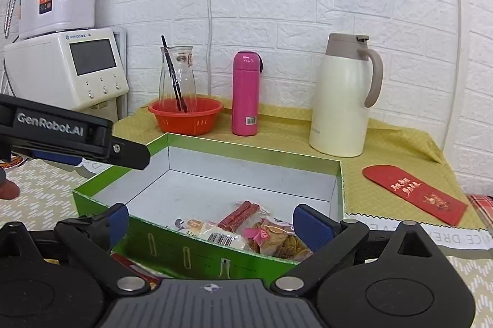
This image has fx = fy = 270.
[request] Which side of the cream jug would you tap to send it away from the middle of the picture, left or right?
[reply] left
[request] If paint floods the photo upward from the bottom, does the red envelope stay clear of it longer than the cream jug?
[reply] no
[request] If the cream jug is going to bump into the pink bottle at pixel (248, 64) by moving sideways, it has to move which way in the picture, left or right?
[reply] left
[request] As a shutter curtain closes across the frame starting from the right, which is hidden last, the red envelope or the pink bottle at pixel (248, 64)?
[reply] the pink bottle
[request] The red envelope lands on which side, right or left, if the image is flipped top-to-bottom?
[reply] right
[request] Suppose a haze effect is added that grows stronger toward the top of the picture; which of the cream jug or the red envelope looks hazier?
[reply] the cream jug
